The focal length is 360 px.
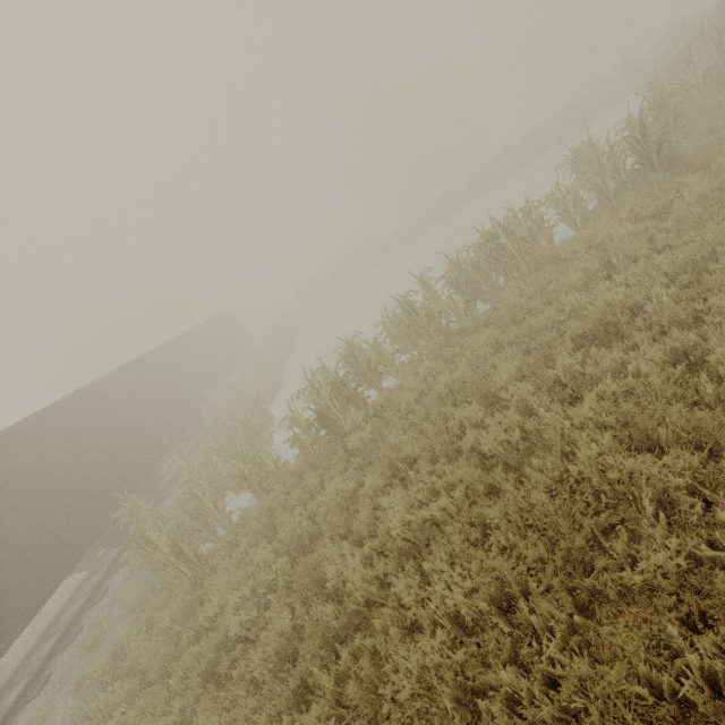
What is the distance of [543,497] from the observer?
3.62 meters

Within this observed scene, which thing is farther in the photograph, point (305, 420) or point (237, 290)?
point (237, 290)

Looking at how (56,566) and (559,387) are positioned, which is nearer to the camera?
(559,387)

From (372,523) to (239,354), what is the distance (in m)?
22.5

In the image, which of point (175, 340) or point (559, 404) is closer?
point (559, 404)

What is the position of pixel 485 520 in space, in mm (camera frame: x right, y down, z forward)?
(1460, 1877, 4305)

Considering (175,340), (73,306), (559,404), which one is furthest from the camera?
(73,306)

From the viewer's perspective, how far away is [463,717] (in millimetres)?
3160

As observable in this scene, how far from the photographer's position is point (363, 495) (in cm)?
626

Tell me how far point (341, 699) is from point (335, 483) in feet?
11.3

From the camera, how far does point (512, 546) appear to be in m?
3.89

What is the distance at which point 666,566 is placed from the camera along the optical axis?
2771 millimetres

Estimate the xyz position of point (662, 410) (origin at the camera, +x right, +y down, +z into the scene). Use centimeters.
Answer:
(311, 50, 376)

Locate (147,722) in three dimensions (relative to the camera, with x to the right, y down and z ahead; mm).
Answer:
(-2843, 4763, 4801)

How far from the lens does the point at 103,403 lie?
512 inches

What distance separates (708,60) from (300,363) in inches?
825

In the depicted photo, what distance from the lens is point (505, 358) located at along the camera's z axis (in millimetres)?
6898

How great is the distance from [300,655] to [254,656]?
2.00 ft

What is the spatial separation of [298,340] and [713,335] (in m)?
27.9

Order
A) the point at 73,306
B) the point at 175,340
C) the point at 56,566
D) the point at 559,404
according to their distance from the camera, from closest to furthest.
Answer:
the point at 559,404 < the point at 56,566 < the point at 175,340 < the point at 73,306

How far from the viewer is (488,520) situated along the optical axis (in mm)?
4129

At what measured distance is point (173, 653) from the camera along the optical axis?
602 cm
